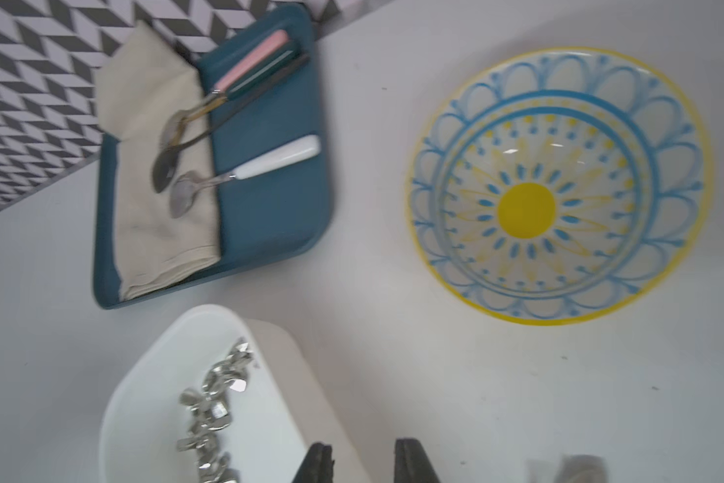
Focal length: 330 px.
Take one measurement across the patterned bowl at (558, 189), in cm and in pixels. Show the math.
True size ~ 12.4 cm
Edge pixels: (511, 59), (608, 311)
Apparent size = sqrt((608 - 511)**2 + (311 - 59)**2) = 270 px
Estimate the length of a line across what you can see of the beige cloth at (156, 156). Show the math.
True size ~ 23.0 cm
Edge pixels: (140, 22), (172, 283)
Apparent size = sqrt((172 - 140)**2 + (283 - 22)**2) = 263 px
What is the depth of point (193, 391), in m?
0.277
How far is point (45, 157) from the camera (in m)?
0.476
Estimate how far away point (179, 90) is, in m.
0.329
